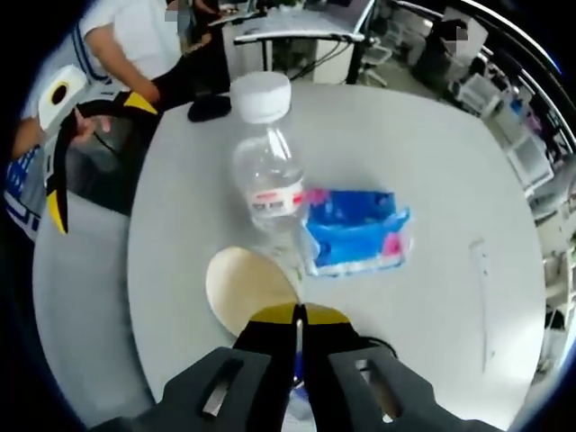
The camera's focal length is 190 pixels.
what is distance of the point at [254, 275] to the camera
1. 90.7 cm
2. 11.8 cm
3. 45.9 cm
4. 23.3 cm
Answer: 2.
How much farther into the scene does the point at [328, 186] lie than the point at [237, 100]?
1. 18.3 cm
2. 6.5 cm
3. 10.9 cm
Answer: 1.
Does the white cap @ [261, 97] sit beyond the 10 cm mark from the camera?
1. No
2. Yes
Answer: 1.
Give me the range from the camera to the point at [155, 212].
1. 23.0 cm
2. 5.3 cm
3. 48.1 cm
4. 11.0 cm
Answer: 1.
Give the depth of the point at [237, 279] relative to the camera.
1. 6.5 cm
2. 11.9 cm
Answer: 2.
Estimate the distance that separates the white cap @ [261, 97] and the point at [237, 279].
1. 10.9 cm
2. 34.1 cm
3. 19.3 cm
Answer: 1.
